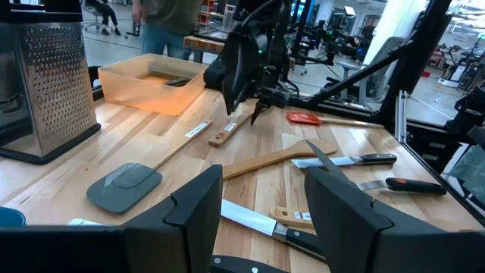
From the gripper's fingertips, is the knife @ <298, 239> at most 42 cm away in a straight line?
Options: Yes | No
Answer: Yes
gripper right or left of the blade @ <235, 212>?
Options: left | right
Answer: right
